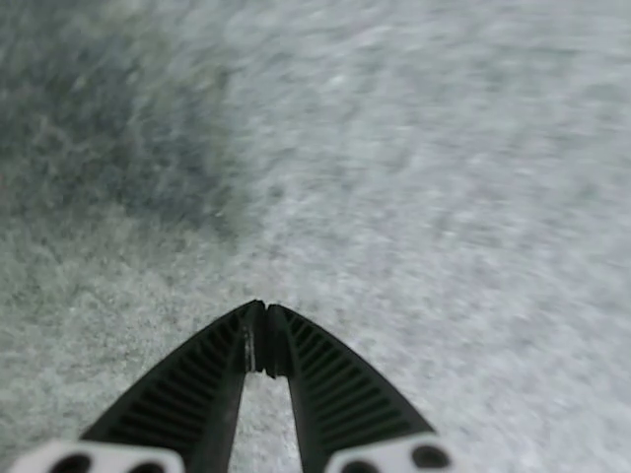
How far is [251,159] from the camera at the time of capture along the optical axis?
152 mm

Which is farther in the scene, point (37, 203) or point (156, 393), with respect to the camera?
point (37, 203)

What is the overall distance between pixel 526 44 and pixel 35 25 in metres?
0.16

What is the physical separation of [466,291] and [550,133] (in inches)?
2.35

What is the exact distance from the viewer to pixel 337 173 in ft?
0.50

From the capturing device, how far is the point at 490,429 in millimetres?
171

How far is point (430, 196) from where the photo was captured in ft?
0.50

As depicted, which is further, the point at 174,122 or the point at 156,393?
the point at 174,122

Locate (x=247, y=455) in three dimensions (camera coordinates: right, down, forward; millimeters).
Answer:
(-24, 88, 176)

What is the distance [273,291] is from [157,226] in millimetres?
47

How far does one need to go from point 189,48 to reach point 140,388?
107mm

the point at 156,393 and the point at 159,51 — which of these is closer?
the point at 156,393

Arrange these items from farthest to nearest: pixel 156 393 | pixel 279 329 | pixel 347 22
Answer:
pixel 347 22, pixel 279 329, pixel 156 393

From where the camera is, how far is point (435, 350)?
0.17 metres

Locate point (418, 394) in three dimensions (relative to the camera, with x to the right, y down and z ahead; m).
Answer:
(0.041, 0.061, 0.169)

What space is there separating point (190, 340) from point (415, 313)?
0.09 m

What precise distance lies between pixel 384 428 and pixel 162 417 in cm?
4.1

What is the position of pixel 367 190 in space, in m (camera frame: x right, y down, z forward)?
(0.020, -0.014, 0.154)

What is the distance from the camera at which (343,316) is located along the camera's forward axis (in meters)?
0.16

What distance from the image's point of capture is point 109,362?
0.554ft

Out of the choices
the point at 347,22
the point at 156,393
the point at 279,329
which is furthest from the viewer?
the point at 347,22

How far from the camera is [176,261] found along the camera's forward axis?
0.526 ft

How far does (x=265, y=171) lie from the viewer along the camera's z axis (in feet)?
0.50
